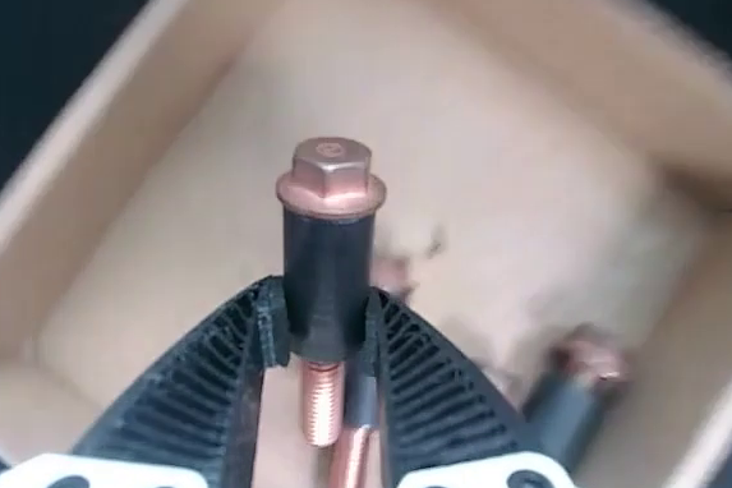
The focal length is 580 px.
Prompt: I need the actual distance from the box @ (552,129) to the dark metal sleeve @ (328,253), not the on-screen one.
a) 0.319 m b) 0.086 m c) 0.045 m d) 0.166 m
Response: b

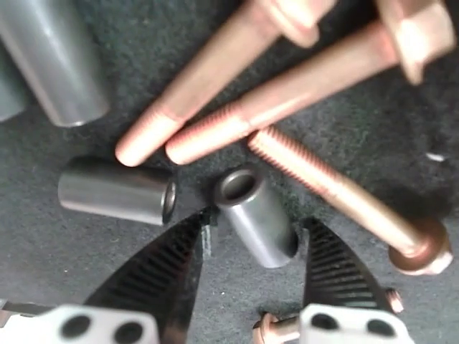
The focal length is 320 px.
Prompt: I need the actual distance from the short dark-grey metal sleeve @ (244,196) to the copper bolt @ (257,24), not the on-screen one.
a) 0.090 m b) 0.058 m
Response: b

